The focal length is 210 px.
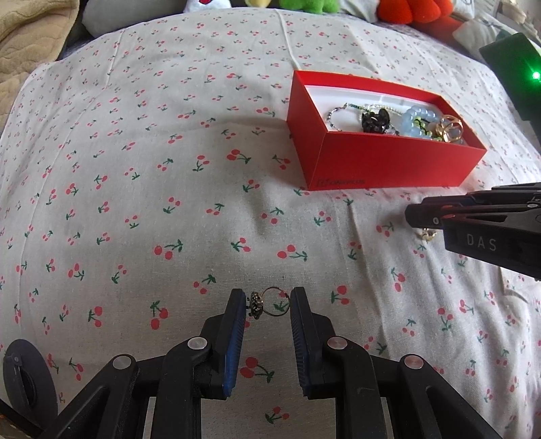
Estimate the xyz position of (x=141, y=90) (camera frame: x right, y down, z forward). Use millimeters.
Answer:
(-169, -178, 258)

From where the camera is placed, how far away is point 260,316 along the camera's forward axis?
0.452 ft

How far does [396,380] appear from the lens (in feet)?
0.210

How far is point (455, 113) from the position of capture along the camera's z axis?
0.637 ft

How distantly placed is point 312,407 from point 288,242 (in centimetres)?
10.4

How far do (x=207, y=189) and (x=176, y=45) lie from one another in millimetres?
320

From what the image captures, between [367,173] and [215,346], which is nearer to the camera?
[215,346]

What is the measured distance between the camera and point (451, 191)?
204mm

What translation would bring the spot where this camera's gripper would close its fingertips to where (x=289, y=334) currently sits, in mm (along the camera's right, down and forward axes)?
(11, 26, 2)

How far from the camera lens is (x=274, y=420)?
103mm

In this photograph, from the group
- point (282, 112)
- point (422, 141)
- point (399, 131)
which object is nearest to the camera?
point (422, 141)

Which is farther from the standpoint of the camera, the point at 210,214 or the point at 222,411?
the point at 210,214

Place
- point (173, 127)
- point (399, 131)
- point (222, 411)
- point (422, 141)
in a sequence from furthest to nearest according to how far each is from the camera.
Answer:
point (173, 127) → point (399, 131) → point (422, 141) → point (222, 411)

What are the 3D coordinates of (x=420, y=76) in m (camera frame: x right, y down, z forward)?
(0.283, -0.284, 0.343)

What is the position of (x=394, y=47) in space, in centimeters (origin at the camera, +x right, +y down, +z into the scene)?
(24.7, -35.9, 35.5)

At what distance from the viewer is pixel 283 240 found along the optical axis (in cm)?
16.4

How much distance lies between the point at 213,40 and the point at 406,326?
0.449 m

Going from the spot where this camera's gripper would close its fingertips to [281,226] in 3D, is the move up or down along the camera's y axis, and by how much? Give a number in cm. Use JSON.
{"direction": "up", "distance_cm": 3.6}

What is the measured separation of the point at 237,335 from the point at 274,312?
0.179ft

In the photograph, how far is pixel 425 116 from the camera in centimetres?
19.9

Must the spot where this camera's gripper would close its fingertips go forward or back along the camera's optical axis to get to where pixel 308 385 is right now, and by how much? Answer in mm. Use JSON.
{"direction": "back", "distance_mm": 62}

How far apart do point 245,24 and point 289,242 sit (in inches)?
16.10

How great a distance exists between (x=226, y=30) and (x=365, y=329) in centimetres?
46.0

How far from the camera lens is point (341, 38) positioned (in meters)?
0.338

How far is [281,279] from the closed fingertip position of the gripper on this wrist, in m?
0.020

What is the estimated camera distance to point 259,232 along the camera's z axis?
0.165 m

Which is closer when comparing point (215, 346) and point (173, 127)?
point (215, 346)
